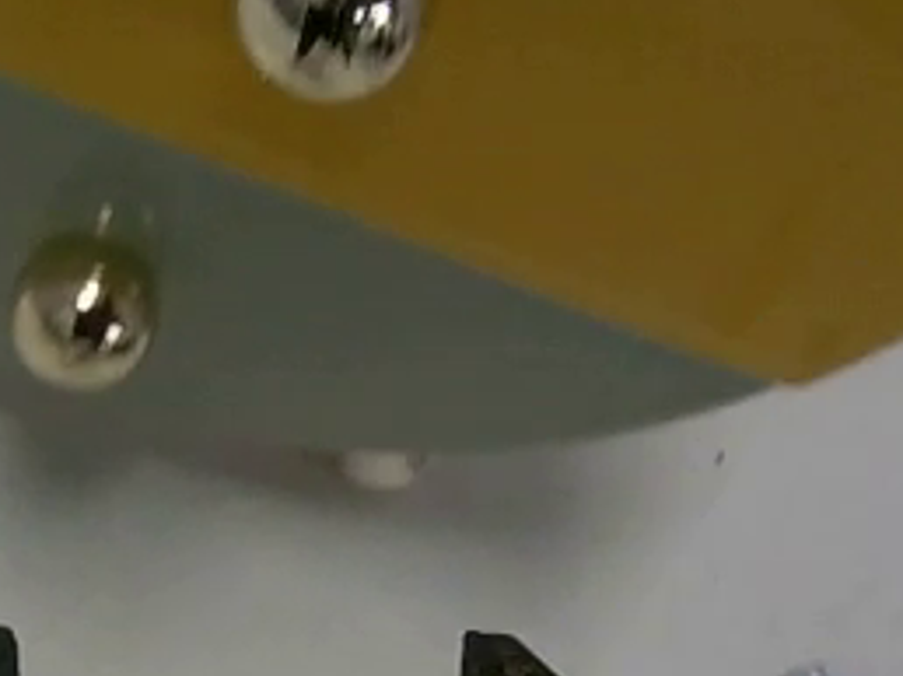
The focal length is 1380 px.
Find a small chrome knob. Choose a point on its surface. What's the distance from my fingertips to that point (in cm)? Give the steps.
Where the fingertips would meet: at (232, 659), depth ≈ 14.9 cm
Small chrome knob: at (85, 316), depth ≈ 20.1 cm
Ahead = object depth − fingertip depth = 20.1 − 14.9 = 5.2 cm
Right of the fingertips ≈ -2.3 cm
Down from the fingertips ≈ -4.4 cm
Distance = √(ahead² + right² + down²) = √(5.2² + (-2.3)² + (-4.4)²) = 7.2 cm
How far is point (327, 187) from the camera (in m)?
0.184
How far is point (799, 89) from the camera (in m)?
0.164
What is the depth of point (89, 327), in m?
0.202
